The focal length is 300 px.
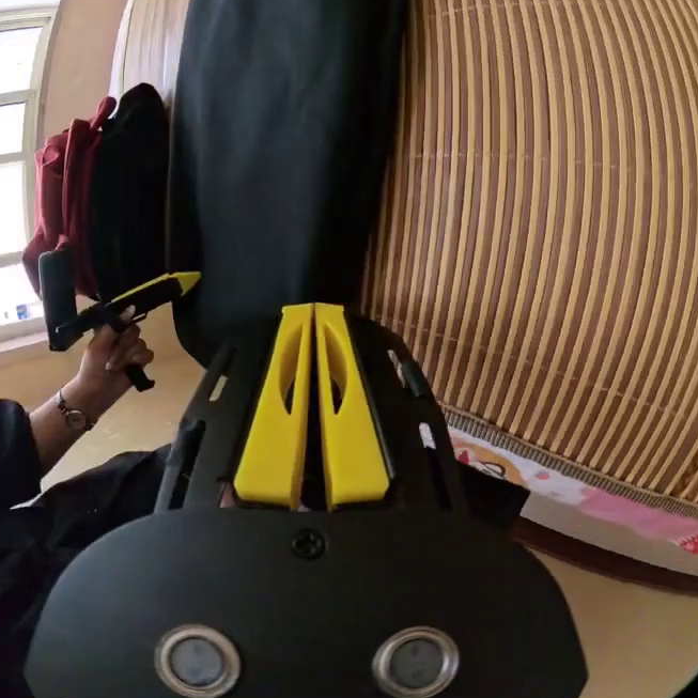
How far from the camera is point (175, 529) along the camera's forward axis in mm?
45

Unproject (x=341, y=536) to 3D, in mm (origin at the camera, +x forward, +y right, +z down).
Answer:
(50, 0, 35)

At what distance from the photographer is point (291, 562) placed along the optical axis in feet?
0.15

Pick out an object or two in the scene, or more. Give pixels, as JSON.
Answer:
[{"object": "mat", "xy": [596, 217]}, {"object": "black pants", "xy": [287, 67]}]

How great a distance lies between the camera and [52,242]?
0.932ft

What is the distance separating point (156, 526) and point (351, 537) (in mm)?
37

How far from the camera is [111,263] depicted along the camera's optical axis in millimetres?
353

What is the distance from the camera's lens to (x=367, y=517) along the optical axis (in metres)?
0.05

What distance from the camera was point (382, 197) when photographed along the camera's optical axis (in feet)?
0.58

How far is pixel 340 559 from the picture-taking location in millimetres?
47

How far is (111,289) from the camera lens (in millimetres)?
370

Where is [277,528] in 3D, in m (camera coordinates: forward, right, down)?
(0.050, -0.012, 0.034)
